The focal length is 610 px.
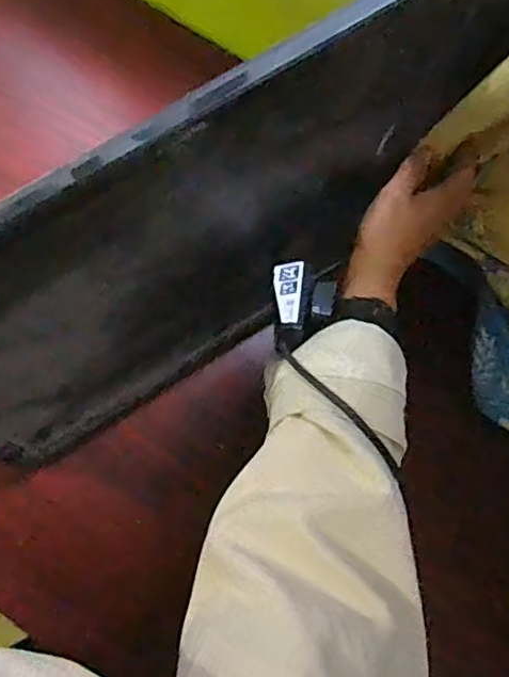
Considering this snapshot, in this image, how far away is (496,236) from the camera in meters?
0.53

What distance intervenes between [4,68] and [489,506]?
75.4 cm

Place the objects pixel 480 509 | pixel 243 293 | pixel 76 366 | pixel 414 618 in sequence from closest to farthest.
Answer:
pixel 414 618
pixel 76 366
pixel 243 293
pixel 480 509

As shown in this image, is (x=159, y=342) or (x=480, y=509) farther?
(x=480, y=509)

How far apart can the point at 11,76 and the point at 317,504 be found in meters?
0.64

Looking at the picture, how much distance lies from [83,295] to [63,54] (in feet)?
1.61

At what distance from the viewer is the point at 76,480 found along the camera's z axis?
59.3cm

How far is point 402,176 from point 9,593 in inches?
19.75

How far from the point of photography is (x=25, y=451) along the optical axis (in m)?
0.52

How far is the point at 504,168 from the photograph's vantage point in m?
0.51

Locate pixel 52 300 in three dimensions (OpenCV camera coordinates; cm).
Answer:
(-13.0, -2.5, 38.1)

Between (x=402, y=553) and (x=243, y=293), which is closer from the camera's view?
(x=402, y=553)

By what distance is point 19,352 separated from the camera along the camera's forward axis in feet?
1.32

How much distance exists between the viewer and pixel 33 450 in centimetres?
53.1

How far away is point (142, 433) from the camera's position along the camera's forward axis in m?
0.61

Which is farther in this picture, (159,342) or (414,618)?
(159,342)

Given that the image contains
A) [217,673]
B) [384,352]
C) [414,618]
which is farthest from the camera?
[384,352]

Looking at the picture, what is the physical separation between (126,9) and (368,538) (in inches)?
28.70

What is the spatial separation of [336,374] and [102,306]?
0.17m

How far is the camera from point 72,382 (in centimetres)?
48.0

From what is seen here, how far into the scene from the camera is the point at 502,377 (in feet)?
1.90

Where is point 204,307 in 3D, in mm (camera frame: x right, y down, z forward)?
(-44, -27, 514)

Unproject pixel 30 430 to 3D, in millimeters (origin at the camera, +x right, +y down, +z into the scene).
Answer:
(-187, 75, 499)
